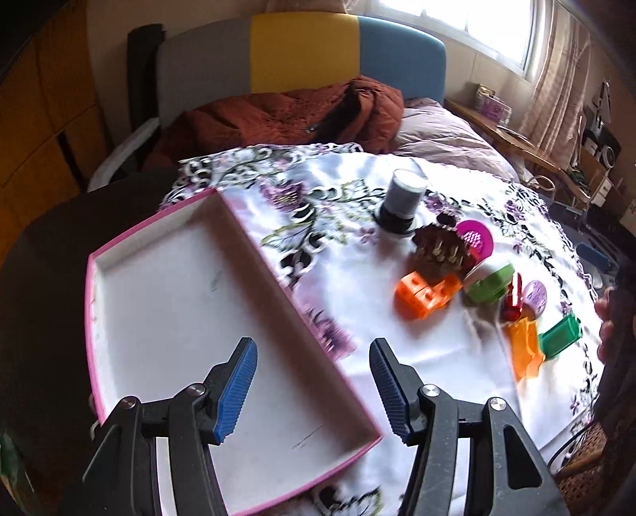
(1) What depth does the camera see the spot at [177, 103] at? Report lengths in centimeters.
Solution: Approximately 62.6 cm
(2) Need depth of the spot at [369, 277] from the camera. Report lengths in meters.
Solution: Approximately 0.232 m
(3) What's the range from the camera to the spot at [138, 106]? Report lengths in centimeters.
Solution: Approximately 61.6 cm
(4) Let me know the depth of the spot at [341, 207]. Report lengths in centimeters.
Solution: Approximately 29.0 cm
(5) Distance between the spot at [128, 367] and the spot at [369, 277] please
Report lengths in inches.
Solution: Approximately 9.7 in
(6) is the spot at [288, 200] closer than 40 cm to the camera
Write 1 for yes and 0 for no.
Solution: 1
